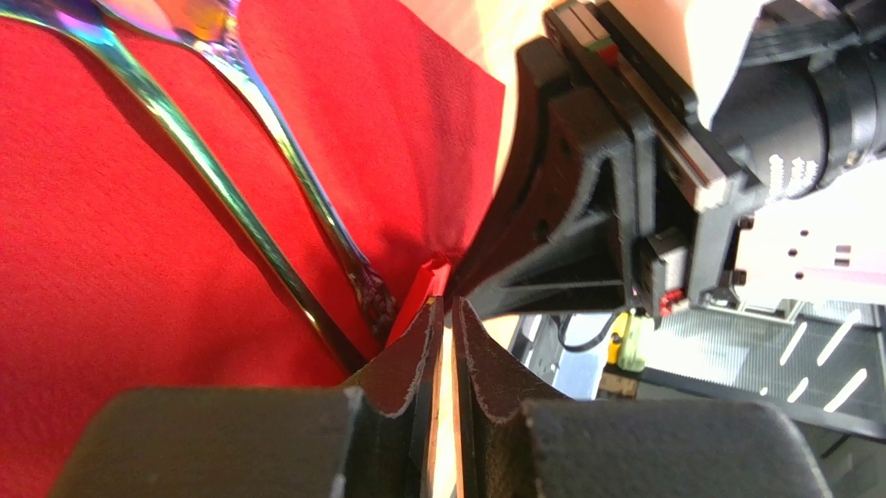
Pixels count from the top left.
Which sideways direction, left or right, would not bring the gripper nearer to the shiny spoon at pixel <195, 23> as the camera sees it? right
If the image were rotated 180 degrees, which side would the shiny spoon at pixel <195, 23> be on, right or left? right
